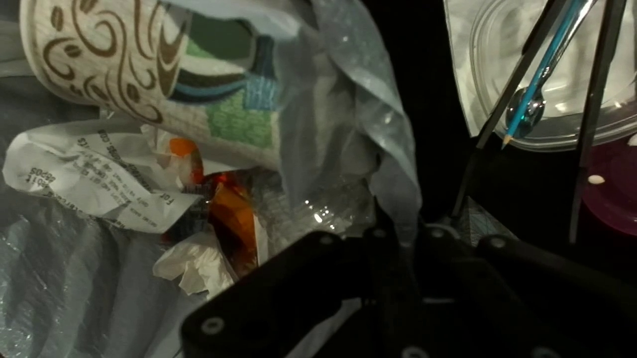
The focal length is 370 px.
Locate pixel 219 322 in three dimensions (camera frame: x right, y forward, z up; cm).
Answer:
(-2.4, 8.5, -3.3)

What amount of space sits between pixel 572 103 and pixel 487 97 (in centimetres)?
11.3

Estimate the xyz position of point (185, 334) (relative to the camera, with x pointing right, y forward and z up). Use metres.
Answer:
(-0.030, 0.081, -0.034)

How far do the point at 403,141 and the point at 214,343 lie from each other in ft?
0.27

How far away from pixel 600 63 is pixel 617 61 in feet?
0.35

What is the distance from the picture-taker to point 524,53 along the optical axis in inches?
12.08

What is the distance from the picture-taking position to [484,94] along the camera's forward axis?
1.138ft

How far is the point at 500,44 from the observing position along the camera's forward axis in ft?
1.28

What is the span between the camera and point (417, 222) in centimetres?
13.6

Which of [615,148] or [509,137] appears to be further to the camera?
[615,148]

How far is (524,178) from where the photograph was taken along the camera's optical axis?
17.93 inches

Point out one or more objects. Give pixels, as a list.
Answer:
- patterned paper cup (134, 74)
- crumpled receipt (94, 174)

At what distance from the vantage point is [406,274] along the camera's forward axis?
0.10m

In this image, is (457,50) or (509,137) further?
(457,50)

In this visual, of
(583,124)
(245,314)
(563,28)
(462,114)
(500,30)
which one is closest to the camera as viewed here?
(245,314)

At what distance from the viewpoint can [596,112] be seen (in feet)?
1.00

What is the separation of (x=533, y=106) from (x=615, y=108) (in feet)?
0.29

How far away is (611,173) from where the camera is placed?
1.368ft
